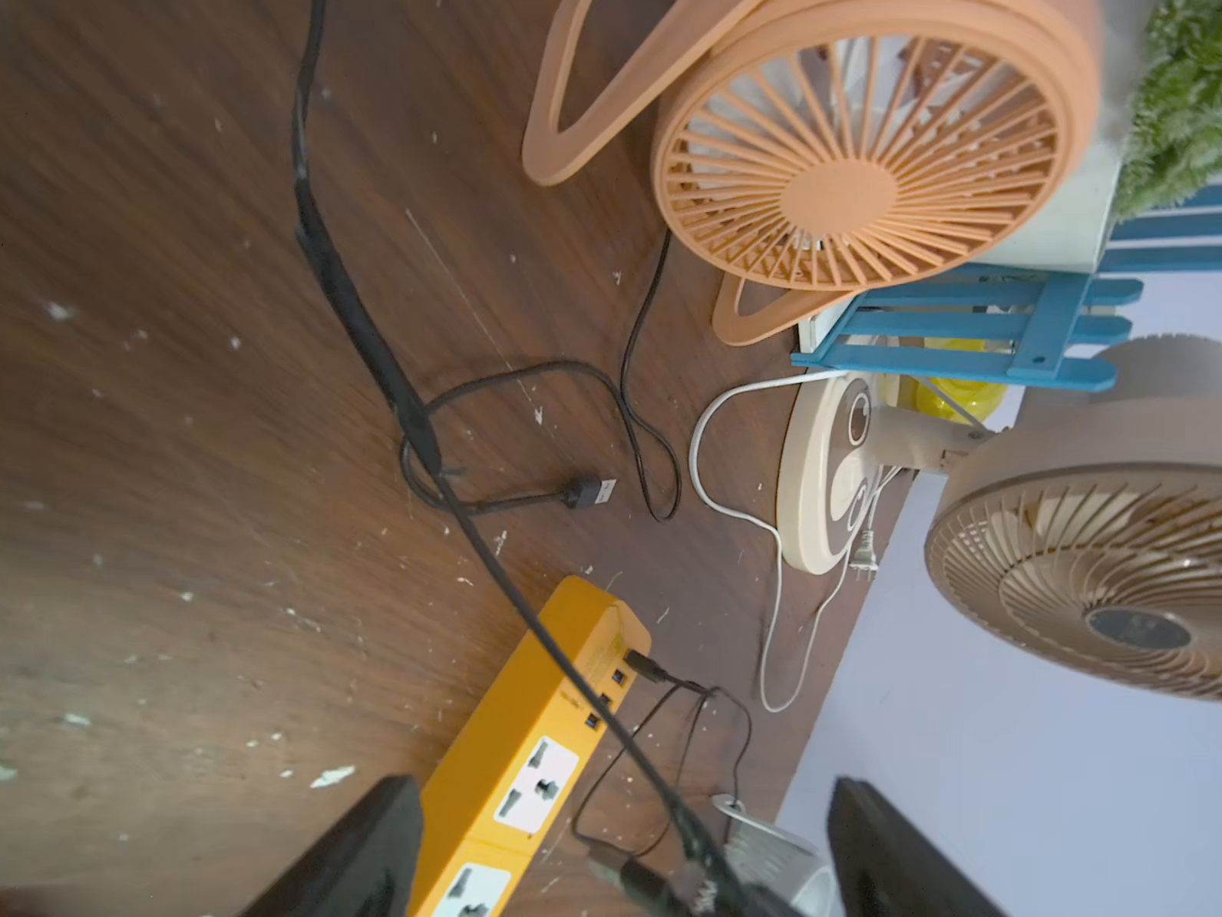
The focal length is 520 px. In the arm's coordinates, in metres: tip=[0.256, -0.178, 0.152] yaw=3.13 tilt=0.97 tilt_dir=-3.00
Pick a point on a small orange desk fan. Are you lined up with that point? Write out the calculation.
Small orange desk fan: at (873, 127)
Spot straight below the gripper: (292, 580)
Gap right in the image ≈ 0.129 m
Gap up in the image ≈ 0.121 m
Image right, in the arm's axes = (cos(yaw), sin(yaw)) = (cos(3.13), sin(3.13)) = (-1.000, 0.012)
Image up, in the arm's axes = (-sin(yaw), cos(yaw)) = (-0.012, -1.000)
Move = gap right × image right + gap up × image up = 0.129 × (-1.000, 0.012) + 0.121 × (-0.012, -1.000) = (-0.130, -0.119) m
New position = tip + move = (0.256, -0.178) + (-0.130, -0.119) = (0.126, -0.297) m
Length of the move = √((-0.130)² + (-0.119)²) = 0.176 m
Lined up (within 0.02 m)? 0.176 ≥ 0.02, so no
